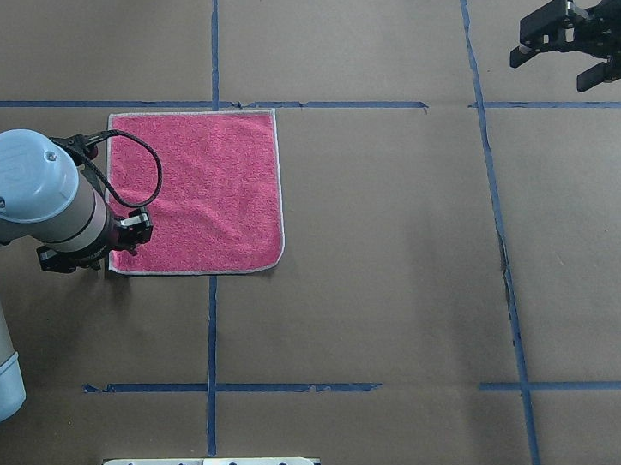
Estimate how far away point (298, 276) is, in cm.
80.6
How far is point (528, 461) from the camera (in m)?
0.73
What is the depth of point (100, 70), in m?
0.92
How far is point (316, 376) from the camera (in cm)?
76.3
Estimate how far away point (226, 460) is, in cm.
71.4
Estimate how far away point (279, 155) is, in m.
0.87
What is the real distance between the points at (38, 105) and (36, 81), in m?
0.04
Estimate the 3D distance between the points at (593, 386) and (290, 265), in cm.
41.1
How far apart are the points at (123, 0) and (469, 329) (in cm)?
70.9
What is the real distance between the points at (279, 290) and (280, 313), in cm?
3.0
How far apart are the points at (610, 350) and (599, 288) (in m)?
0.08
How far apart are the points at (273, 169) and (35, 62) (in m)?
0.40
